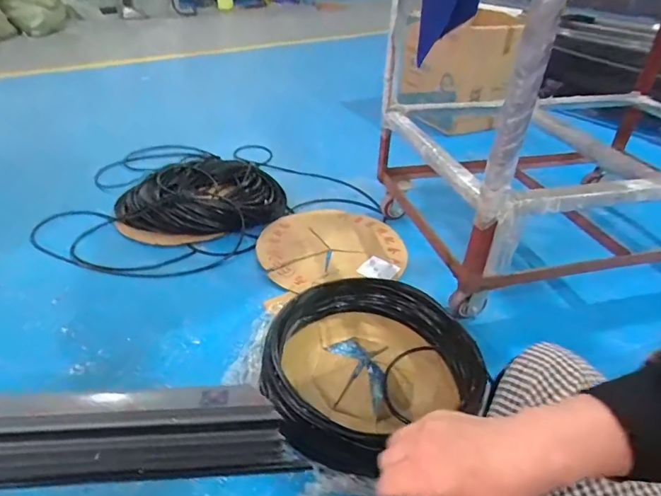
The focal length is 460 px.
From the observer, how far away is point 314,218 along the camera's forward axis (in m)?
1.586

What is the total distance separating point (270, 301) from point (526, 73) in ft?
2.655

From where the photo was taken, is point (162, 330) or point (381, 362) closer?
point (381, 362)

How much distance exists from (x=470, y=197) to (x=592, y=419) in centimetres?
78.1

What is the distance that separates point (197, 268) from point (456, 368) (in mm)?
802

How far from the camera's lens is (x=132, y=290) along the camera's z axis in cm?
129.6

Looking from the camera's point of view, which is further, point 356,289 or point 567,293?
point 567,293

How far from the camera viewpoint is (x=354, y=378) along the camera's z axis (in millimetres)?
1025

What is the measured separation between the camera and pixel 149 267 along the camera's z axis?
4.511 feet

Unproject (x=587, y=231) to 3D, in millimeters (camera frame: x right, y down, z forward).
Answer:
(805, -51, 1432)

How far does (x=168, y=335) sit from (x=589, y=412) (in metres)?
1.029

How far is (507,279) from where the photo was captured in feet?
3.713

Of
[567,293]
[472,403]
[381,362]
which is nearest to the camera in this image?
[472,403]

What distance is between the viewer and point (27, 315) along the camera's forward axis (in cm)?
117.7

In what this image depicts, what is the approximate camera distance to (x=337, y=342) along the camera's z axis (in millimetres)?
1145

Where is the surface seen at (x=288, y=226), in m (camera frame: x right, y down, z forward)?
(-0.143, -0.074, 1.543)

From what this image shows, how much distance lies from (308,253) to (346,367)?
1.556 ft

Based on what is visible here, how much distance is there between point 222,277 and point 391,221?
61.0 centimetres

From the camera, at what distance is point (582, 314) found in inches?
51.08

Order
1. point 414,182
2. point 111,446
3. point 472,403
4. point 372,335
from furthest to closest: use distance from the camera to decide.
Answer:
point 414,182
point 372,335
point 472,403
point 111,446

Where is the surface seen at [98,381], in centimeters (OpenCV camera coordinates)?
(-52.3, 30.2, 102.8)

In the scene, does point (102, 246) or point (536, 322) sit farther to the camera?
point (102, 246)

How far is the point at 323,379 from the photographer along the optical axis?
1.035 m
